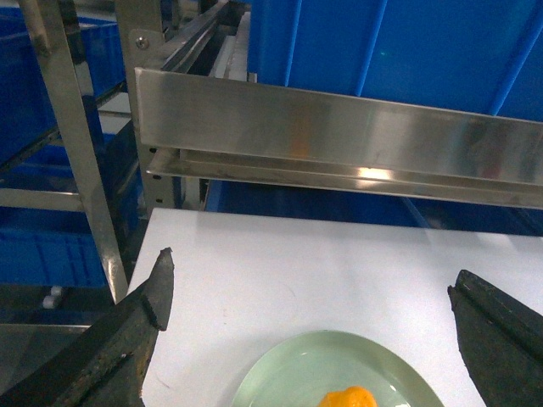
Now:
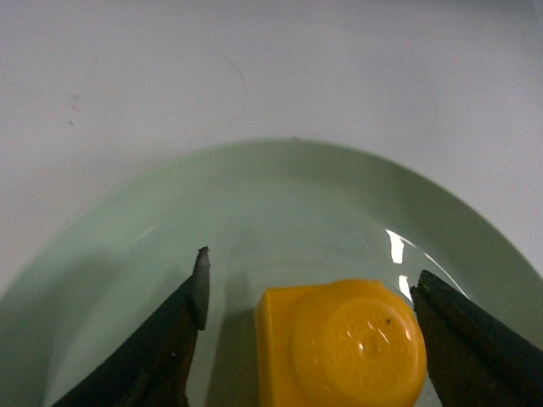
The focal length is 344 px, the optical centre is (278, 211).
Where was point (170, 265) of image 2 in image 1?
[279, 389]
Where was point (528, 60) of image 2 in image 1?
[431, 268]
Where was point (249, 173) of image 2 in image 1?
[306, 345]
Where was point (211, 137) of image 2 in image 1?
[284, 326]
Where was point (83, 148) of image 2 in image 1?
[232, 335]
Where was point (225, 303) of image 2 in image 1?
[303, 405]
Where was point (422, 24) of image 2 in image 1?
[375, 252]
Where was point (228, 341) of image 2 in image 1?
out of view
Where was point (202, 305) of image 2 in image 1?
on the gripper
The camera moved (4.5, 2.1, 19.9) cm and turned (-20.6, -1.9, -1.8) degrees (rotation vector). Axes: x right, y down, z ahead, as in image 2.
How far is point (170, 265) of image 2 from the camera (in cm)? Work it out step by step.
Match in image 1: (279, 389)
Lens distortion: small
Corrected for the turn = (279, 389) rotated by (20.6, 1.9, 1.8) degrees = (287, 252)
Parallax in x = 287 − 170 = 117 px
Pixels from centre = 287 − 278 = 9 px
Depth = (focal length × move right − pixels from centre × move ahead) ÷ parallax = (344 × 4.5 − 9 × 19.9) ÷ 117 = (1548 − 179.1) ÷ 117 = 1368.9 ÷ 117 = 11.7 cm
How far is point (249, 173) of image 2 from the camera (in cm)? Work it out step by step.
Match in image 1: (306, 345)
Lens distortion: small
Corrected for the turn = (306, 345) rotated by (20.6, 1.9, 1.8) degrees = (313, 216)
Parallax in x = 313 − 249 = 64 px
Pixels from centre = 313 − 278 = 35 px
Depth = (focal length × move right − pixels from centre × move ahead) ÷ parallax = (344 × 4.5 − 35 × 19.9) ÷ 64 = (1548 − 696.5) ÷ 64 = 851.5 ÷ 64 = 13.3 cm
